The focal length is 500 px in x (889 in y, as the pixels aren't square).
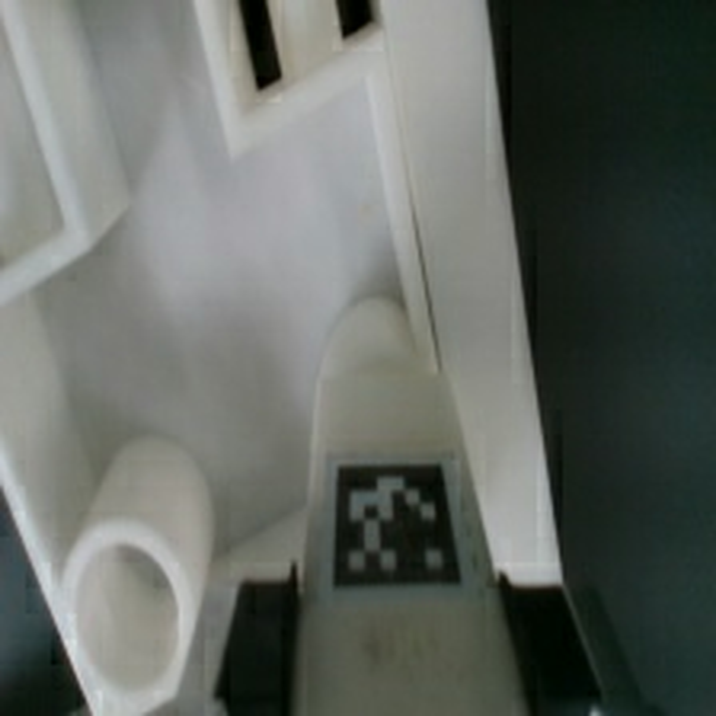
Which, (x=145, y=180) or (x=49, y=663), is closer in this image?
(x=145, y=180)

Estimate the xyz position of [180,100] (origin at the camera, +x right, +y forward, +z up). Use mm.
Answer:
(-47, 130, 36)

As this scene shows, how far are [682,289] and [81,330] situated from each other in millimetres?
175

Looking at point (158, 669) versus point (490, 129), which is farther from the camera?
point (158, 669)

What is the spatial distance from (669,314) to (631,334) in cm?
1.2

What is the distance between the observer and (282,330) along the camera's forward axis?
0.474ft

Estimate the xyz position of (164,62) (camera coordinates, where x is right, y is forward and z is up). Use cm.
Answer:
(-5.0, 12.7, 4.1)

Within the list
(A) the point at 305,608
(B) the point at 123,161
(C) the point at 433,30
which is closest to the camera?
(A) the point at 305,608

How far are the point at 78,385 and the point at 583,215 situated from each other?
14.6cm

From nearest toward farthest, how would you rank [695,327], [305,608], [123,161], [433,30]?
[305,608] → [433,30] → [123,161] → [695,327]

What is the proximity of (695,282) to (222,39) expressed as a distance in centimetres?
14.0

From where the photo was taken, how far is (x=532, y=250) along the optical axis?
0.146 meters

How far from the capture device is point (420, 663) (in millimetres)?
71

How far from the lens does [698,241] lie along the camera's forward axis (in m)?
0.150

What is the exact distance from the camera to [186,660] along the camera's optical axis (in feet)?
0.442

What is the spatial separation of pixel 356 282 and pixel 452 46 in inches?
1.95

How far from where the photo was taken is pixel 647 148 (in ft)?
0.470

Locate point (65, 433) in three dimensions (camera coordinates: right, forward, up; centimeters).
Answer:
(-8.2, 14.0, -1.3)

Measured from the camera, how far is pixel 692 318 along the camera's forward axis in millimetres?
155

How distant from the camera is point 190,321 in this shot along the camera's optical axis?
0.142m

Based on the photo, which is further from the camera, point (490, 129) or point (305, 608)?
point (490, 129)

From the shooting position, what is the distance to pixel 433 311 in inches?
4.67

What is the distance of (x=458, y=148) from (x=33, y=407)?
113 mm
